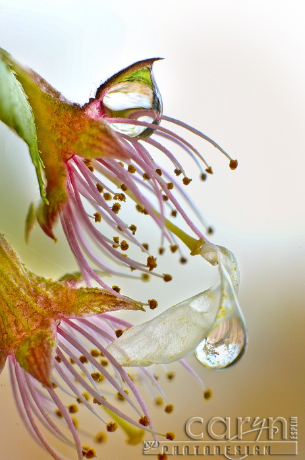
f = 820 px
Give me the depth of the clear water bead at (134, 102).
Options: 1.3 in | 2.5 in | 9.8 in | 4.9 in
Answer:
2.5 in
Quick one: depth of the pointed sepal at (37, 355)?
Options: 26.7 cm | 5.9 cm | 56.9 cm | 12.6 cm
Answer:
5.9 cm
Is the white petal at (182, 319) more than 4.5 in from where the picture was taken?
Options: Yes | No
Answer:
No
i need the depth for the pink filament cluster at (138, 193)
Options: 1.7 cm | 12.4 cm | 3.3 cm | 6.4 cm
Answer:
6.4 cm
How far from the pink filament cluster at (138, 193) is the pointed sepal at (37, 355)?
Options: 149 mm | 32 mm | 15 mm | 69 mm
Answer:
15 mm
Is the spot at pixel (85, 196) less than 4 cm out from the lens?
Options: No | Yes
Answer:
No
